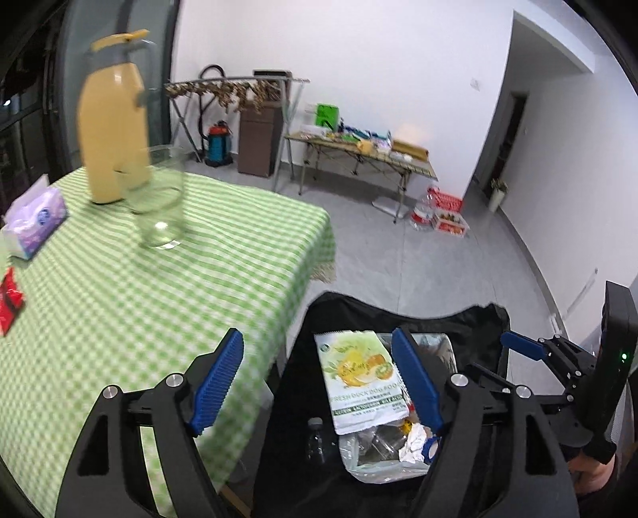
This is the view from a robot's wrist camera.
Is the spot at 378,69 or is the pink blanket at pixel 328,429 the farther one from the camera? pink blanket not visible
Does this frame include the table? (Y/N) Y
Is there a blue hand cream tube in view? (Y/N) N
